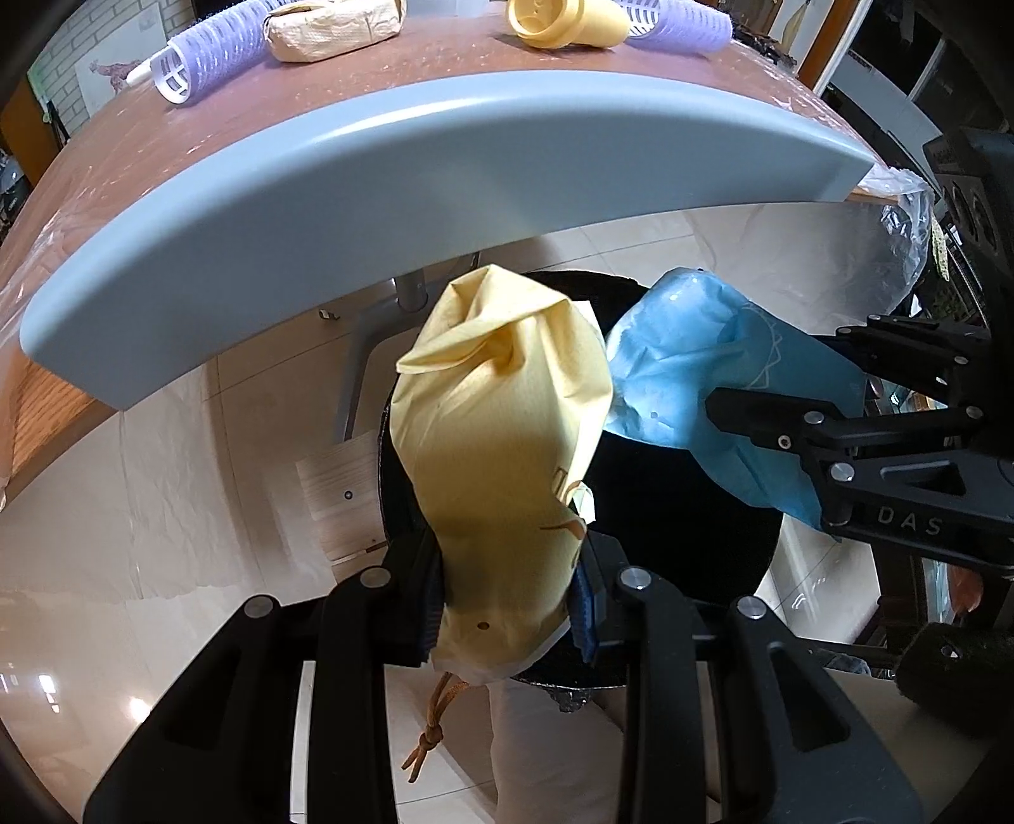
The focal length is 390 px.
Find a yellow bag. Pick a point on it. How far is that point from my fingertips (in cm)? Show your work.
Where the fingertips would meet: pixel (503, 515), depth ≈ 13.1 cm
Yellow bag: pixel (501, 399), depth ≈ 7.4 cm
Ahead = object depth - fingertip depth = 7.4 - 13.1 = -5.7 cm
Right of the fingertips ≈ 0.0 cm
Down from the fingertips ≈ -3.8 cm
Total distance = √(ahead² + right² + down²) = √((-5.7)² + 0.0² + (-3.8)²) = 6.9 cm
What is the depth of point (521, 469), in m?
0.08
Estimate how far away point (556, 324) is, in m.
0.08
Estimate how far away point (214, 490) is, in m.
0.76
